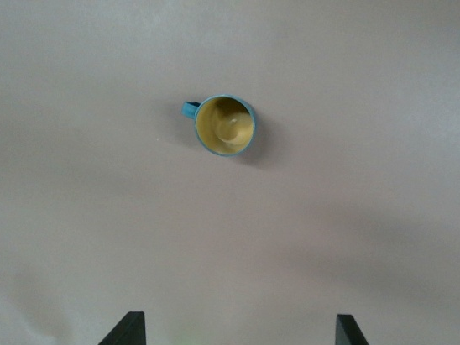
You're trying to reach the cup at pixel (224, 117). Move left or right?

Pretty sure it's left.

How far is the cup at pixel (224, 117) in front of your fingers, counting only the gripper's forward direction (cm)?

Still 37.9 centimetres.

